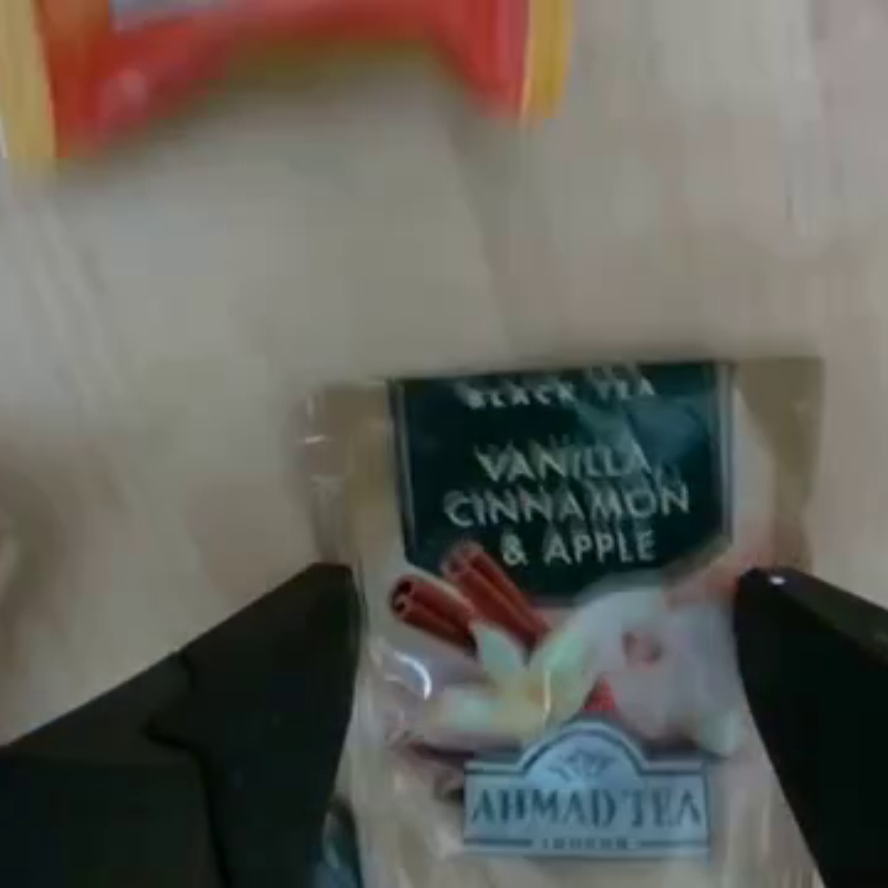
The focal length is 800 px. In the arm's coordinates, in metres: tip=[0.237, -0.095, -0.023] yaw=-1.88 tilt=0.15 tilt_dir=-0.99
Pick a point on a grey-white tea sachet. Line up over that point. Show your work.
Grey-white tea sachet: pixel (568, 615)
Going straight down, the gripper lands at: (548, 581)
Offset right in the picture ≈ 0.000 m
Offset up in the picture ≈ 0.001 m
Picture right, in the arm's axes = (cos(yaw), sin(yaw)) = (cos(-1.88), sin(-1.88)) = (-0.304, -0.953)
Picture up, in the arm's axes = (-sin(yaw), cos(yaw)) = (0.953, -0.304)
Move = offset right × picture right + offset up × picture up = 0.000 × (-0.304, -0.953) + 0.001 × (0.953, -0.304) = (0.001, 0.000) m
Goal = tip + move = (0.237, -0.095) + (0.001, 0.000) = (0.238, -0.095) m
Length of the move = √(0.001² + 0.000²) = 0.001 m
Lined up before the move (within 0.02 m)? 0.001 < 0.02, so yes
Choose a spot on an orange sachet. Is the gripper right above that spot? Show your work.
Orange sachet: pixel (168, 45)
Going straight down, the gripper lands at: (548, 581)
Offset right in the picture ≈ -0.042 m
Offset up in the picture ≈ 0.063 m
Picture right, in the arm's axes = (cos(yaw), sin(yaw)) = (cos(-1.88), sin(-1.88)) = (-0.304, -0.953)
Picture up, in the arm's axes = (-sin(yaw), cos(yaw)) = (0.953, -0.304)
Move = offset right × picture right + offset up × picture up = -0.042 × (-0.304, -0.953) + 0.063 × (0.953, -0.304) = (0.073, 0.021) m
Goal = tip + move = (0.237, -0.095) + (0.073, 0.021) = (0.310, -0.074) m
Length of the move = √(0.073² + 0.021²) = 0.076 m
Lined up (within 0.02 m)? 0.076 ≥ 0.02, so no
